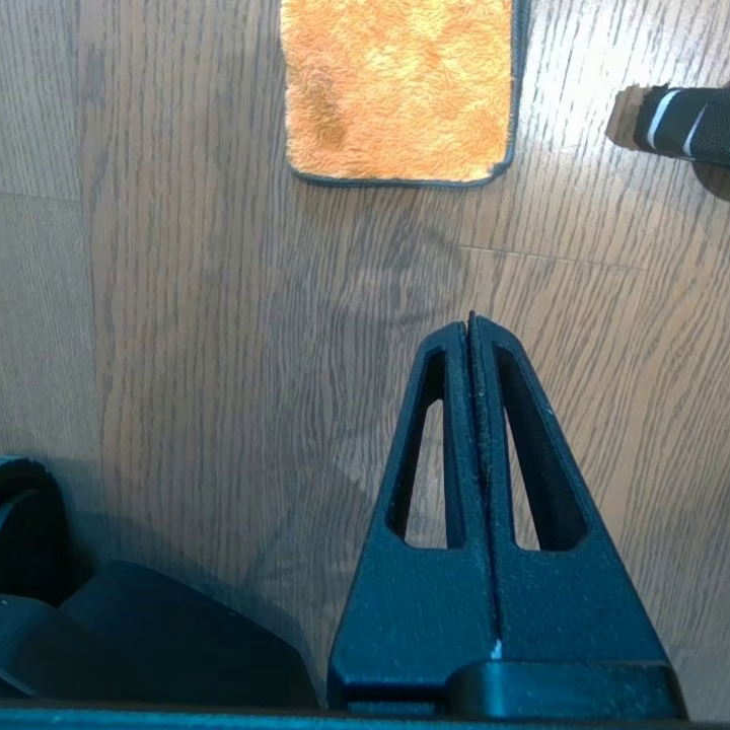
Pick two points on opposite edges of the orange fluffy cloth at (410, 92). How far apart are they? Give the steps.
Physical span ≈ 13.9 cm
Edges: (286, 92), (517, 92)
Span in pixels = 517 − 286 = 231 px
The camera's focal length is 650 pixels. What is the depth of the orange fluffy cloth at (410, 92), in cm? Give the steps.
Depth = focal length × physical span / span in pixels = 650 × 13.9 / 231 = 39.1 cm
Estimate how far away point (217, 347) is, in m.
0.46
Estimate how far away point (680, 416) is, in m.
0.47
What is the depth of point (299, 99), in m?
0.40
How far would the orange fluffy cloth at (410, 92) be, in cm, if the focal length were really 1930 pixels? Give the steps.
Depth = focal length × physical span / span in pixels = 1930 × 13.9 / 231 = 116.1 cm
